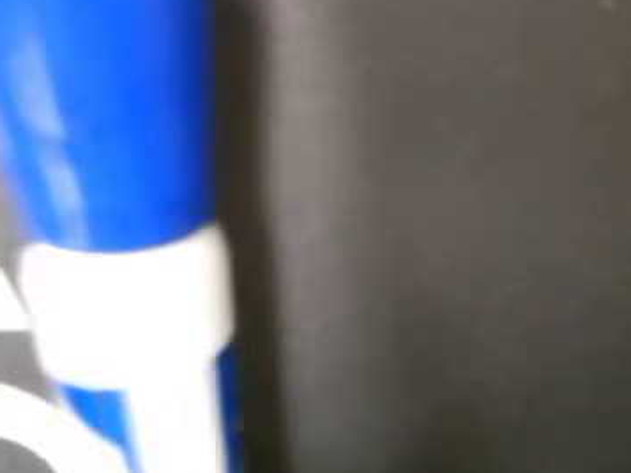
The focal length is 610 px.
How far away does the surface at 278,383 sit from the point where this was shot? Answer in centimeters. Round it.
The estimated depth of the surface at 278,383 from the camera is 8 centimeters.
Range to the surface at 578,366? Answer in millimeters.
The z-distance from the camera to the surface at 578,366 is 78 millimeters.
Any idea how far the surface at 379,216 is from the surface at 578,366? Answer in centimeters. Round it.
The surface at 379,216 and the surface at 578,366 sit about 3 centimeters from each other.
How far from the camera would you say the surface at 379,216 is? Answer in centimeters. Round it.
The surface at 379,216 lies at roughly 7 centimeters from the camera.
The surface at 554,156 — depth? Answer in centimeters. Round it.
The surface at 554,156 appears at a camera distance of 7 centimeters.
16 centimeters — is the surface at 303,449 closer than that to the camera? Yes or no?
yes
